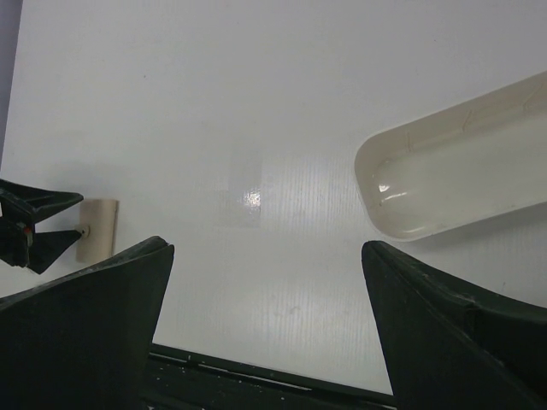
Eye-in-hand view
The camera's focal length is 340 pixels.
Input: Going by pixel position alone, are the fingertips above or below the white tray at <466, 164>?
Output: below
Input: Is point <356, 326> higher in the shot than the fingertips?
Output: no
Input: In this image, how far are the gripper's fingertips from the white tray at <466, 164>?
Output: 29.2 centimetres
